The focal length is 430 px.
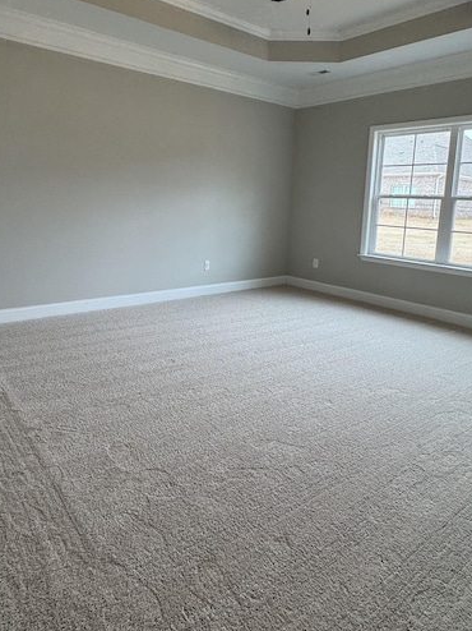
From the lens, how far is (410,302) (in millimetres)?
5060

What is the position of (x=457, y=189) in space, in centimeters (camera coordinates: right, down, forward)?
(235, -136, 448)

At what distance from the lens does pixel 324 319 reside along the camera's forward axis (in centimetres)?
462

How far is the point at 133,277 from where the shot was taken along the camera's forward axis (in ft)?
15.8

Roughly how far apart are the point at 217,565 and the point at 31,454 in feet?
3.58

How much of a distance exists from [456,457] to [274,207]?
4356 millimetres

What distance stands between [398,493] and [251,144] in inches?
182

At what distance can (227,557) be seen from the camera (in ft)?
5.37

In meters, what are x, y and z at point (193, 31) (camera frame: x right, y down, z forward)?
(-0.40, -2.69, 3.76)

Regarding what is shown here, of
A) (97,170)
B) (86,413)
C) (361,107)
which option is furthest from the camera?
(361,107)

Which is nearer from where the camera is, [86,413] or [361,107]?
[86,413]

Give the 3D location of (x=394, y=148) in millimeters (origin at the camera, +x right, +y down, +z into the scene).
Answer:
(1905, -2025, 4992)

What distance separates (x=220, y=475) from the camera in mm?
2082

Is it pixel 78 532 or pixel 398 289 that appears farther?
pixel 398 289

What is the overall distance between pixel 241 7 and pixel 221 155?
1.76 m

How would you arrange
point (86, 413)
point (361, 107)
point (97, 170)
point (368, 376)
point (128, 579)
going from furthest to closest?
1. point (361, 107)
2. point (97, 170)
3. point (368, 376)
4. point (86, 413)
5. point (128, 579)

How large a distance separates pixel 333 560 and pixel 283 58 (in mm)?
4586

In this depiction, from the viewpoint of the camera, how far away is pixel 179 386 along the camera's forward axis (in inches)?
117

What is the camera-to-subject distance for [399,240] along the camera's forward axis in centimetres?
510

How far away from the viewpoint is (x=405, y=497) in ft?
6.56

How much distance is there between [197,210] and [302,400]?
121 inches

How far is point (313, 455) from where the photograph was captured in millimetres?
2264

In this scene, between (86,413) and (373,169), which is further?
(373,169)
